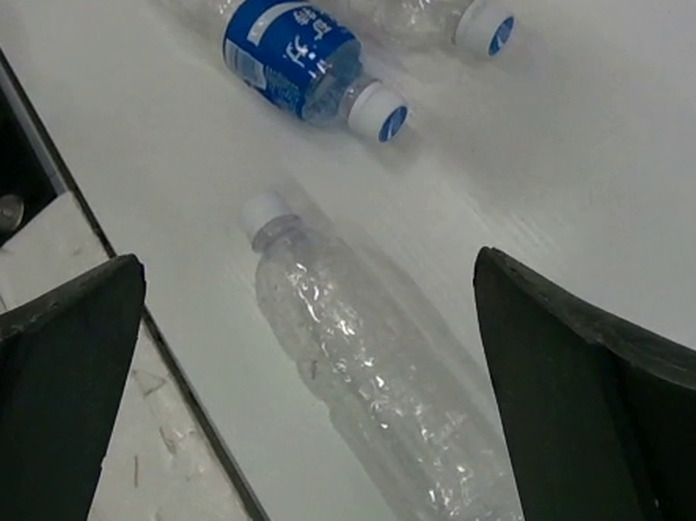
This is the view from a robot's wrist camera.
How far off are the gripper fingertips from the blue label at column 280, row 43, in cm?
22
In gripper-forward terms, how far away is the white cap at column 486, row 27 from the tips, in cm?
20
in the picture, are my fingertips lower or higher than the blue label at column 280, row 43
lower
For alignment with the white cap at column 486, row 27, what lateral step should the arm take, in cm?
right 9
